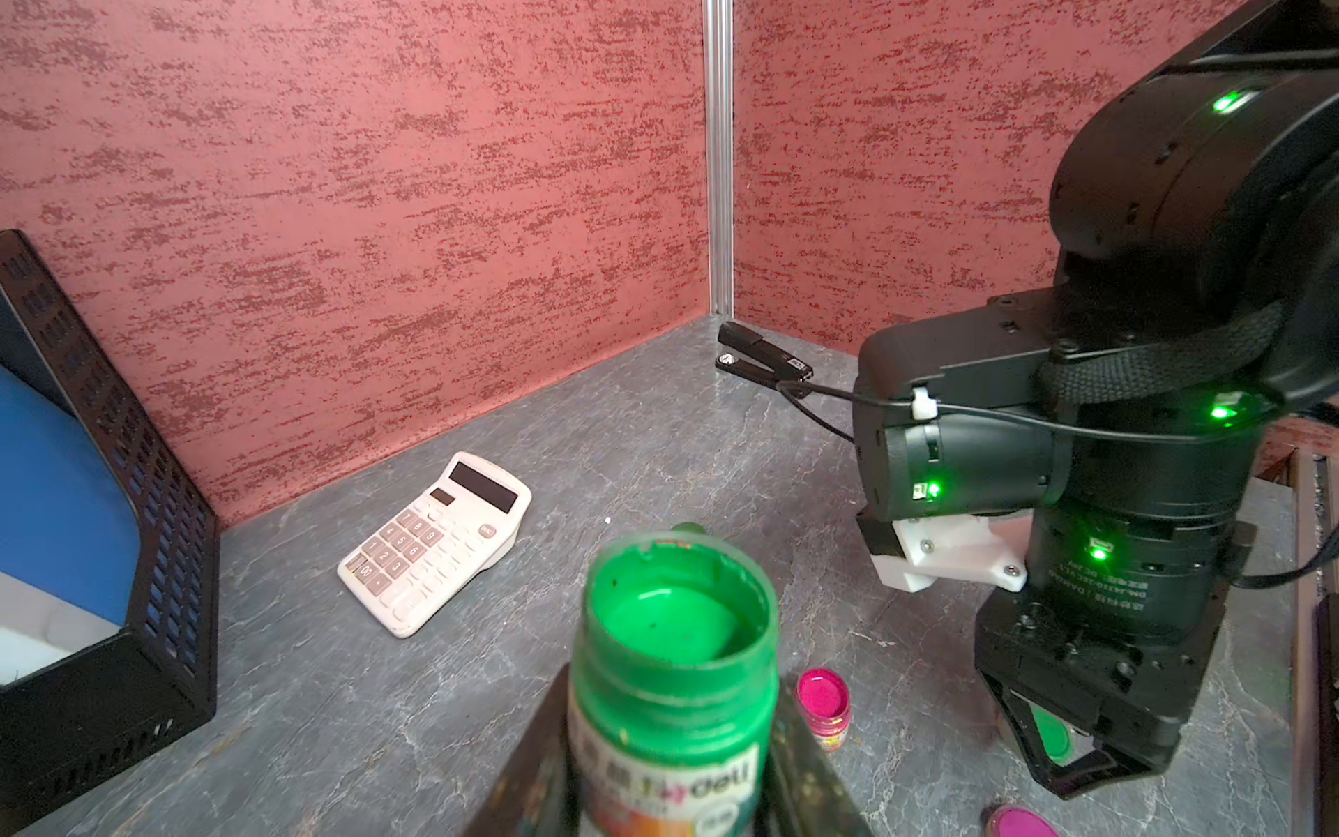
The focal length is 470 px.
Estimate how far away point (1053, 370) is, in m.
0.147
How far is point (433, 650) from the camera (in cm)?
35.2
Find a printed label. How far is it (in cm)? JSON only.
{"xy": [644, 800], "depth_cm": 6.2}
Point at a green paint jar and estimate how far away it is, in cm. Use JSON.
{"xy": [671, 702], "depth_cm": 5.8}
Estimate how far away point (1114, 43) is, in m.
0.446
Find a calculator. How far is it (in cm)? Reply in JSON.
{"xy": [453, 533], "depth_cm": 41.7}
